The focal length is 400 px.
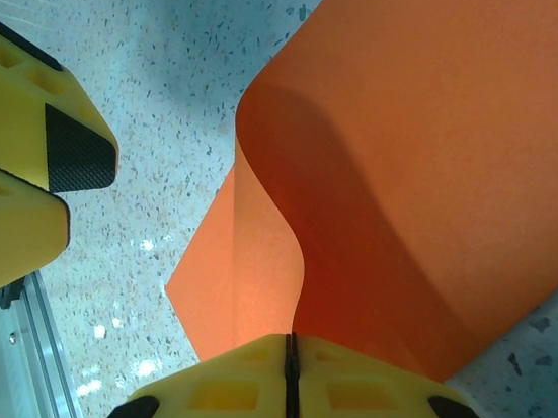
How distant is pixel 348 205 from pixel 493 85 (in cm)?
4.4

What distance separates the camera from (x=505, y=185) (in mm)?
80

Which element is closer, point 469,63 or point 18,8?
point 469,63

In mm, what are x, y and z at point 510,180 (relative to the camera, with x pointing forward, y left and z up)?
(79, -47, 6)

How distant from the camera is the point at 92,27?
24.0 cm

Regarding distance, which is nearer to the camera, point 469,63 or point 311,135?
point 469,63

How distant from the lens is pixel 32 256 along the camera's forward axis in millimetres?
87

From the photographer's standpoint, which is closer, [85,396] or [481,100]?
[481,100]

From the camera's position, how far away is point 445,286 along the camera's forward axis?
3.49 inches

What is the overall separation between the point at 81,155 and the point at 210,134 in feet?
0.169

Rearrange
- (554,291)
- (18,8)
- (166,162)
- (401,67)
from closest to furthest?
(554,291) < (401,67) < (166,162) < (18,8)

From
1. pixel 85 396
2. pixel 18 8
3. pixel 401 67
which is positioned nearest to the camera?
pixel 401 67

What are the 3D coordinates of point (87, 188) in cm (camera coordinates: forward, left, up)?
(12.1, 5.8, 0.6)

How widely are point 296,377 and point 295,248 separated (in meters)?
0.050

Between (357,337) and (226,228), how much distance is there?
64 millimetres

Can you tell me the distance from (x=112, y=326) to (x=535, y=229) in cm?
20.4

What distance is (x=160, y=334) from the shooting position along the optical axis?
17.9 cm

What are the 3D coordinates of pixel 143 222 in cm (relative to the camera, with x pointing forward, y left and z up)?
(19.1, 6.5, -0.6)

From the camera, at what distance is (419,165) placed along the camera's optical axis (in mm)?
93

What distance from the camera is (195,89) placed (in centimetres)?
16.2

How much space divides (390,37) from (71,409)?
282 mm

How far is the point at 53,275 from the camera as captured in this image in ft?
0.926

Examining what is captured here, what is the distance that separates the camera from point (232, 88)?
0.145 meters
